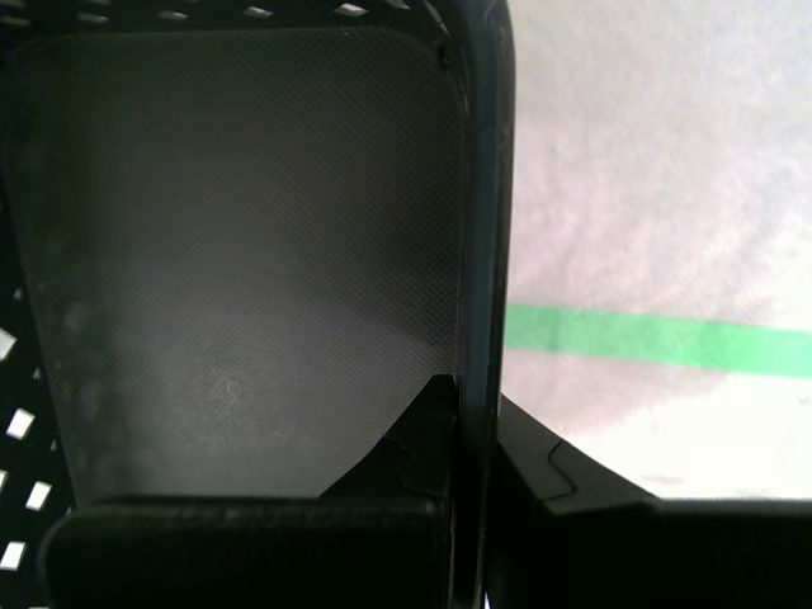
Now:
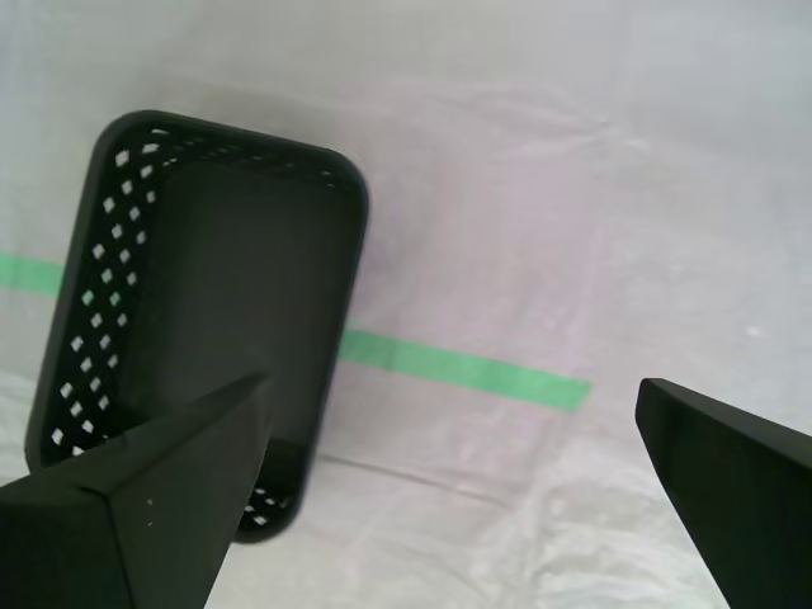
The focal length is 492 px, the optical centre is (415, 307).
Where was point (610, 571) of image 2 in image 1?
out of view
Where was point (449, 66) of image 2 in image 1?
out of view
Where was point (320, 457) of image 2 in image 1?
hidden
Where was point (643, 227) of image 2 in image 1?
out of view
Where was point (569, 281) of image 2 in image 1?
out of view
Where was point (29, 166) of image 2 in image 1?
hidden
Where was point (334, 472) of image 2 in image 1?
hidden
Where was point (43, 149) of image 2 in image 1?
hidden
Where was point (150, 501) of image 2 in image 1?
on the gripper
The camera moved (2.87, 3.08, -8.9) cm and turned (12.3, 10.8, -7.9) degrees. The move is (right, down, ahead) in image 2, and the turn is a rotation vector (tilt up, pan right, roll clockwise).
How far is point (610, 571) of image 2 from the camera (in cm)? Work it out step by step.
In image 1: out of view, so can't triangulate
Depth by eye ≈ 29.3 cm
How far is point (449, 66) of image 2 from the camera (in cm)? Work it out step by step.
In image 1: out of view, so can't triangulate
Depth by eye ≈ 29.2 cm
